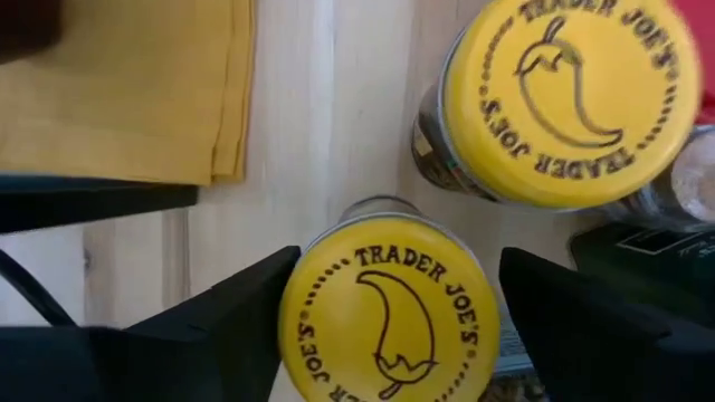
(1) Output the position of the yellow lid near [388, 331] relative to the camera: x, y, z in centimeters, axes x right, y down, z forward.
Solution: (0.6, 2.7, 7.6)
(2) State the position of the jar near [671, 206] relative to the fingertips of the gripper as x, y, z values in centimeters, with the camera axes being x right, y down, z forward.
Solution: (9.6, -1.9, 1.3)
